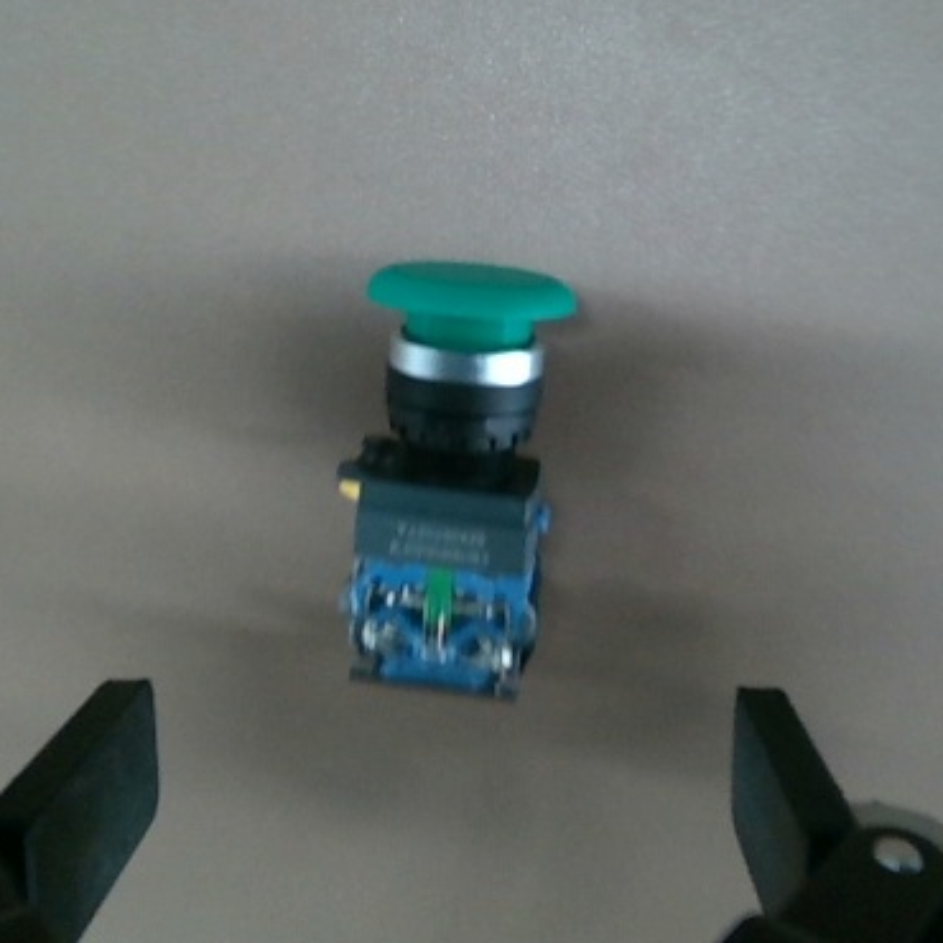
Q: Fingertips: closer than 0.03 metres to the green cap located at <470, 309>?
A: no
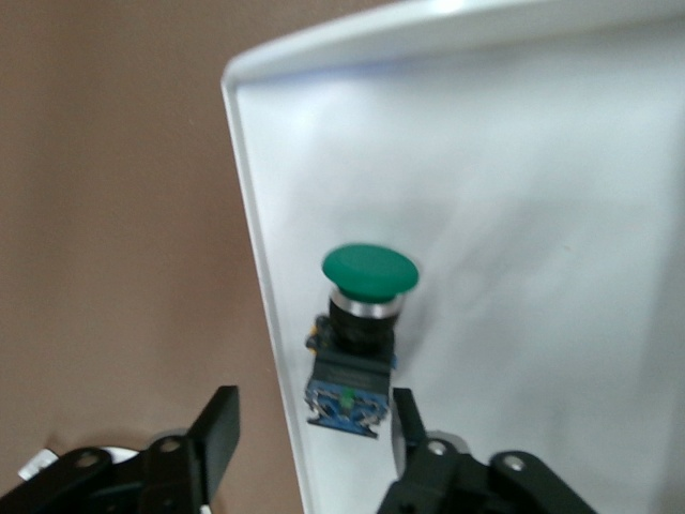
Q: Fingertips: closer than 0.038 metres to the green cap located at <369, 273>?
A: no
